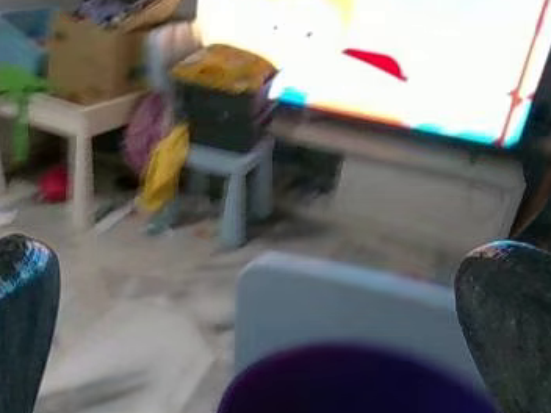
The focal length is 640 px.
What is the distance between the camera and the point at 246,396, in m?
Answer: Close to 0.565 meters.
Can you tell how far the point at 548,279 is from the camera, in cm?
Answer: 8.6 centimeters from the camera.
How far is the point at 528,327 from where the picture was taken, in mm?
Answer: Maybe 83 millimeters.
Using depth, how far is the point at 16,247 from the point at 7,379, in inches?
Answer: That's roughly 0.9 inches.
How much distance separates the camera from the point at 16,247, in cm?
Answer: About 9.0 centimeters from the camera.
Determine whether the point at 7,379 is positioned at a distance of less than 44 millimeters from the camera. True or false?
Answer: False.
